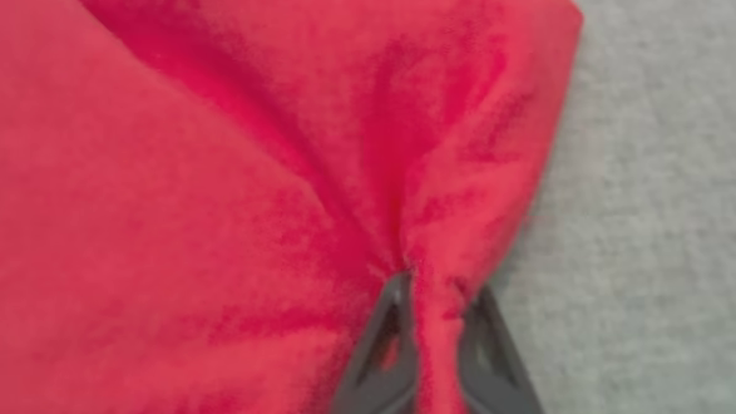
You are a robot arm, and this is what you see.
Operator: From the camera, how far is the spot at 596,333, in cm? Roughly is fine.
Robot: approximately 9 centimeters
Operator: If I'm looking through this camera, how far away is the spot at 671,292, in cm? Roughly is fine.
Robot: approximately 9 centimeters
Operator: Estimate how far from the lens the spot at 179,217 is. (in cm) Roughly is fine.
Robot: approximately 10 centimeters
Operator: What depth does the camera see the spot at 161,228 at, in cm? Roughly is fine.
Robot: approximately 10 centimeters
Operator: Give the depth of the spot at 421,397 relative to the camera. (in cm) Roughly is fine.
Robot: approximately 8 centimeters
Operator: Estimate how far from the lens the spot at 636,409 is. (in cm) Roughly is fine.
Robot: approximately 8 centimeters
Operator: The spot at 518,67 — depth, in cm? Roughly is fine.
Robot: approximately 11 centimeters
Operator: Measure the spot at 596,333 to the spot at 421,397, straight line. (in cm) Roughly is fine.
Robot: approximately 3 centimeters
